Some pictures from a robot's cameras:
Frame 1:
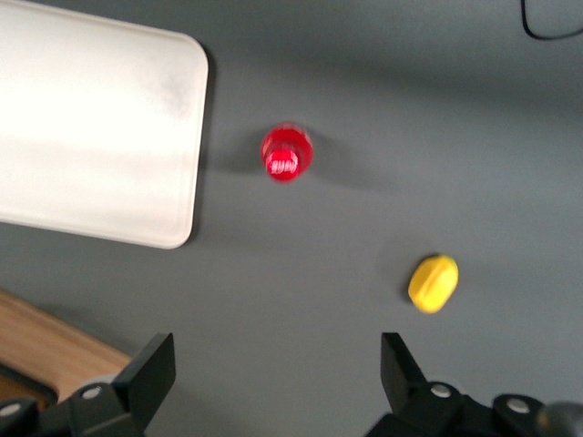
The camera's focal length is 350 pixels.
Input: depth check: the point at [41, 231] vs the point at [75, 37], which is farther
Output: The point at [41, 231].
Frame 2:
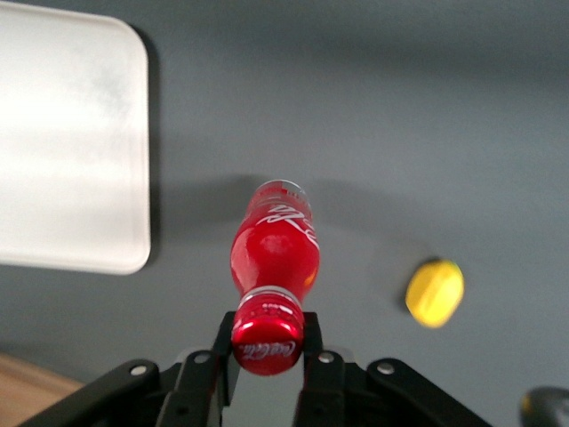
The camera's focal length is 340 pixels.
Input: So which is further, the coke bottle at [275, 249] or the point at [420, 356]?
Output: The point at [420, 356].
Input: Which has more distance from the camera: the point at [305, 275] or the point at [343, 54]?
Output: The point at [343, 54].
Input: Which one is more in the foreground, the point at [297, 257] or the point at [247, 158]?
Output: The point at [297, 257].
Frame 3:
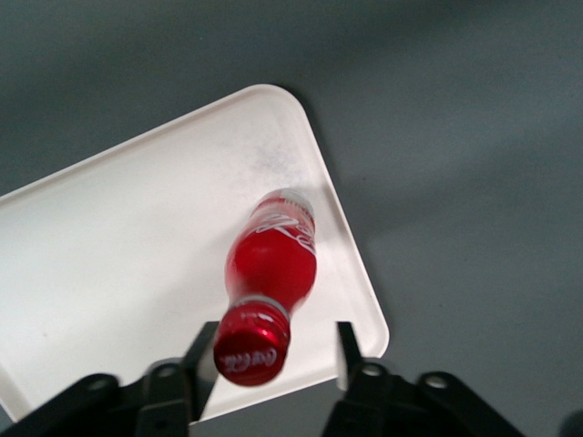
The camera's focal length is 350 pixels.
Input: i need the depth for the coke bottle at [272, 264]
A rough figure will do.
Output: ~17 cm.
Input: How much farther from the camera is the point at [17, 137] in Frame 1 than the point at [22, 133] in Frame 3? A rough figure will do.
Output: 15 cm.
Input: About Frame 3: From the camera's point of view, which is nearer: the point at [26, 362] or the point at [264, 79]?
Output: The point at [264, 79].
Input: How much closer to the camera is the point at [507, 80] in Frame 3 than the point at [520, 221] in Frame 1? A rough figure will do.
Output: 21 cm.
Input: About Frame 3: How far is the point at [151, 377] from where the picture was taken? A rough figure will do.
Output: ~10 cm.
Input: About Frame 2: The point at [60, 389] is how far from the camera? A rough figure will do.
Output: ~44 cm.
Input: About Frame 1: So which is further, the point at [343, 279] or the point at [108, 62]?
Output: The point at [343, 279].
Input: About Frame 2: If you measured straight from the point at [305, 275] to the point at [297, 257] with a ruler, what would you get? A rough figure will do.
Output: ~1 cm.
